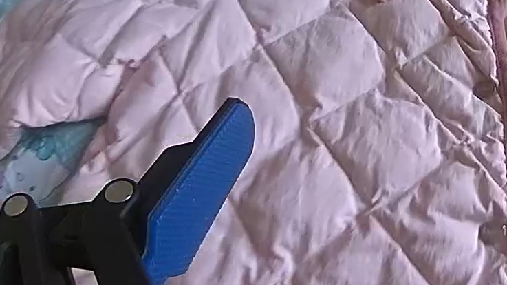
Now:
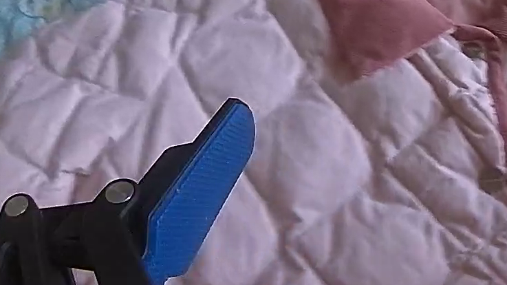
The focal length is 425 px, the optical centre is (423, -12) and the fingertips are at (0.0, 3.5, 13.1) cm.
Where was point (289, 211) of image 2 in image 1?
[312, 98]
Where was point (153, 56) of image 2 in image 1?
out of view
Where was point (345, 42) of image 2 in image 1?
out of view
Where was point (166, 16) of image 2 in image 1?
out of view
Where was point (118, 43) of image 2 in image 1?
out of view
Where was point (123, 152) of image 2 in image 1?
[174, 47]
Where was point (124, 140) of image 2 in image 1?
[177, 38]
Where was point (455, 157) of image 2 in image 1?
[455, 67]
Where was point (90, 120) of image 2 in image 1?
[149, 20]
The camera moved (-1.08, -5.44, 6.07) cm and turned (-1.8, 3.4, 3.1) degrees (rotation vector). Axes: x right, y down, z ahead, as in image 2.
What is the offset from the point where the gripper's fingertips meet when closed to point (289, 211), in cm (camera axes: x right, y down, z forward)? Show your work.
In image 1: (312, 98)
Lens distortion: too large to triangulate
Depth ≈ 20.0 cm
Right of the camera ≈ -7.3 cm
Down from the camera ≈ 12.1 cm
From the fingertips = (right, down, depth) − fingertips = (-7.3, 12.1, 20.0) − (0.0, 3.5, 13.1) = (-7.3, 8.6, 6.9) cm
Between the fingers? no
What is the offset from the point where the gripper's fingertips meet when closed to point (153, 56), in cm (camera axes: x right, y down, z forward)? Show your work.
In image 1: out of view, so can't triangulate
Depth ≈ 24.0 cm
Right of the camera ≈ -18.1 cm
Down from the camera ≈ 4.6 cm
From the fingertips = (right, down, depth) − fingertips = (-18.1, 4.6, 24.0) − (0.0, 3.5, 13.1) = (-18.1, 1.1, 10.9) cm
Between the fingers? no
